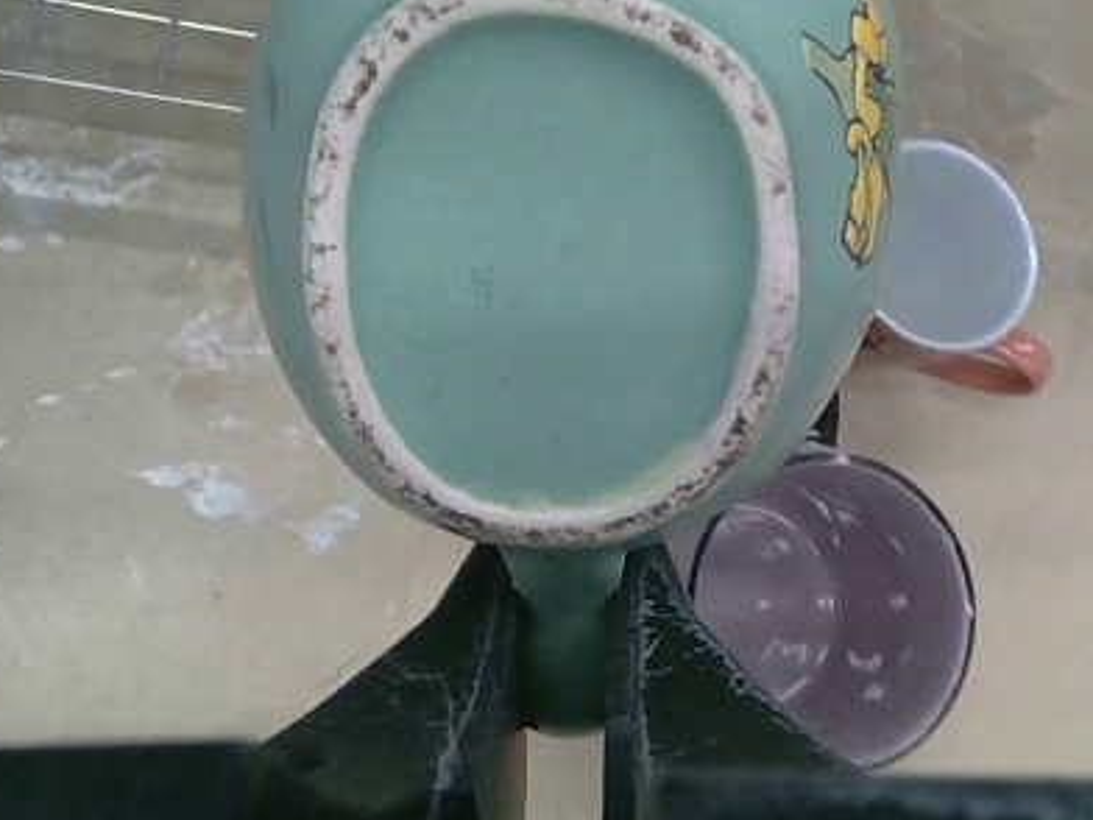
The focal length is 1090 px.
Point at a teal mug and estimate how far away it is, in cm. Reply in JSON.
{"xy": [575, 104], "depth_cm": 8.9}
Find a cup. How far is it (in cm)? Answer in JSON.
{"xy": [957, 283], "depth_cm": 35.4}
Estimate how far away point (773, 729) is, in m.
0.078
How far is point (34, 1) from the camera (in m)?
0.365
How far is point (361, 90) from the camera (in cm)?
8.8
